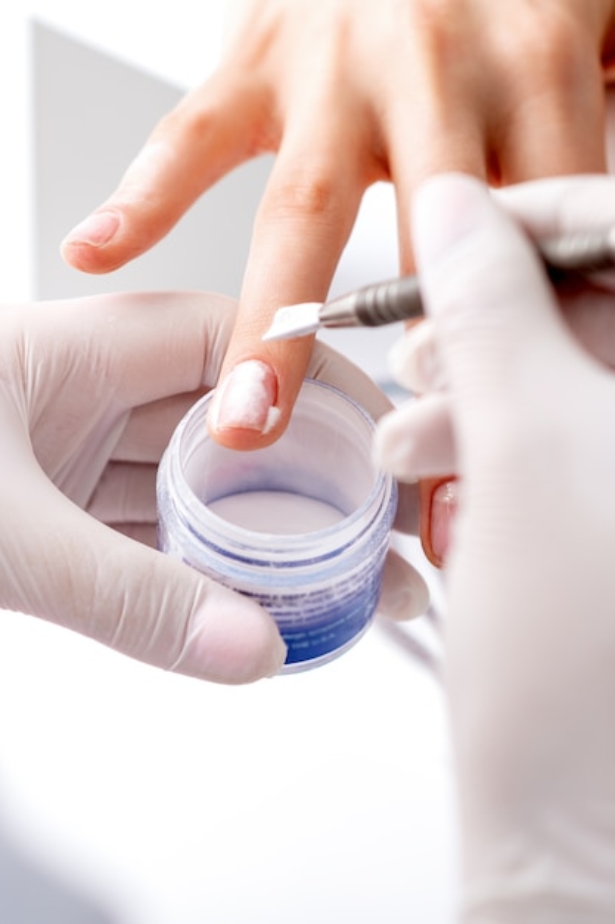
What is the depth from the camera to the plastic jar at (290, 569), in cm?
40.3
